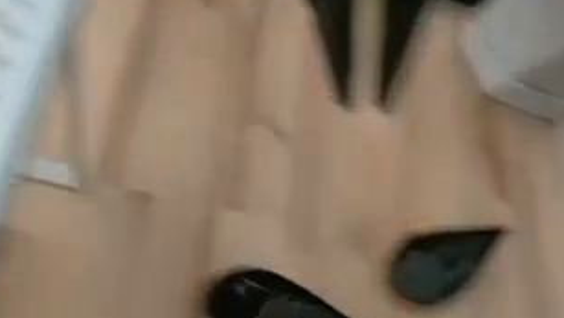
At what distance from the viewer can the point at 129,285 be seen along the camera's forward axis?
13.65 inches

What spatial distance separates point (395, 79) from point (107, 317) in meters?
0.214

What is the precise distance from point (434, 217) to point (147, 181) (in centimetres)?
20.8

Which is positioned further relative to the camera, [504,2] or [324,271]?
[504,2]

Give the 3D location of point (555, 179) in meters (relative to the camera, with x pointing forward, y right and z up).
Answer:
(0.498, 0.223, -0.018)

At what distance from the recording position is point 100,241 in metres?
0.357

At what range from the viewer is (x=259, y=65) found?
0.477 meters

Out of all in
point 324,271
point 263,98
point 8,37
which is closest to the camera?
point 8,37

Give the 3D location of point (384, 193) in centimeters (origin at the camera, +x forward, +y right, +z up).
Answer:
(44.0, 7.4, -2.6)

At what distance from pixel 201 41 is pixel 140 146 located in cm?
11.3

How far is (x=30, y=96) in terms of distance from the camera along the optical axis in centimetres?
22.1

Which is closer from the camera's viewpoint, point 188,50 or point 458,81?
point 188,50

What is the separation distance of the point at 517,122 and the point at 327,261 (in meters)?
0.233

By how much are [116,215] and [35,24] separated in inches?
6.21

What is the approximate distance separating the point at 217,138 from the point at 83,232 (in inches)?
4.65

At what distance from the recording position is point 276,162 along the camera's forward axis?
0.429 meters

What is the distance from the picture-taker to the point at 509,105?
53.0 cm

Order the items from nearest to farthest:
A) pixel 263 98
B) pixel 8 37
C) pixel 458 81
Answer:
pixel 8 37
pixel 263 98
pixel 458 81

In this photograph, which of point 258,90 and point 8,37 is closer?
point 8,37

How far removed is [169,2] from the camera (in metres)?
0.487

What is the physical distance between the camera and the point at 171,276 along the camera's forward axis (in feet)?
1.174

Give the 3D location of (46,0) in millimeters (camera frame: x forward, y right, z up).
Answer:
(249, -98, 65)

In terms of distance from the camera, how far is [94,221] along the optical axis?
0.364 meters
